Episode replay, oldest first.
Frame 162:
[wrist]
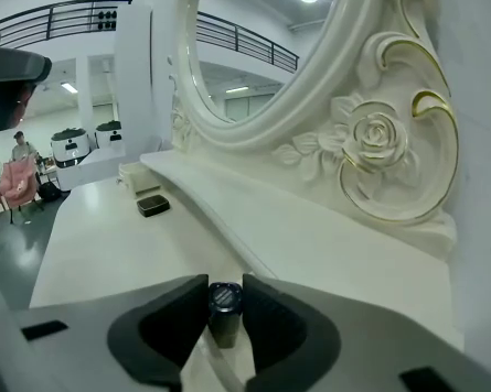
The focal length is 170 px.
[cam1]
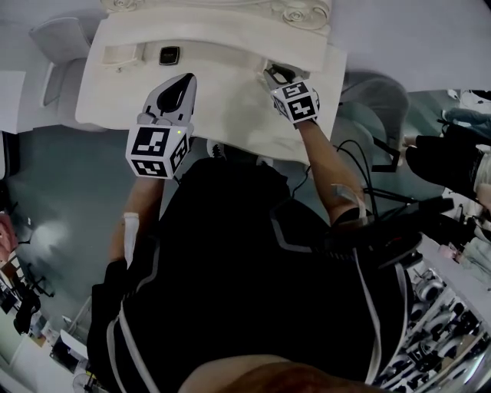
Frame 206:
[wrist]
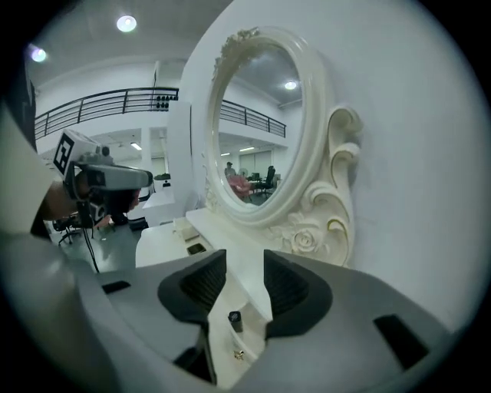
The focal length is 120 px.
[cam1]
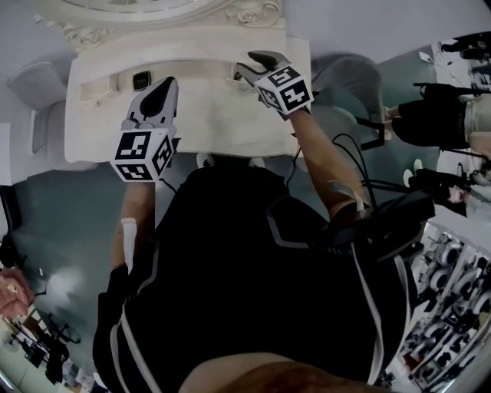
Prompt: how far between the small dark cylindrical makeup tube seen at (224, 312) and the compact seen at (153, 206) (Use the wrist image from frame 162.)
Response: 12.4 inches

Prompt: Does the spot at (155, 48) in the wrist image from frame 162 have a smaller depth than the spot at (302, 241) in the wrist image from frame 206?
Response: Nope

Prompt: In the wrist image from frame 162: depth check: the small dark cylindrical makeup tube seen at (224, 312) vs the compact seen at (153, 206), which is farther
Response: The compact

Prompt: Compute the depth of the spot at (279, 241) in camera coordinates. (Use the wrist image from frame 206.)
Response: 10.8 inches

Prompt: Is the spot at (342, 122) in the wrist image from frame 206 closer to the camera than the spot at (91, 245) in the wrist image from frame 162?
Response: Yep

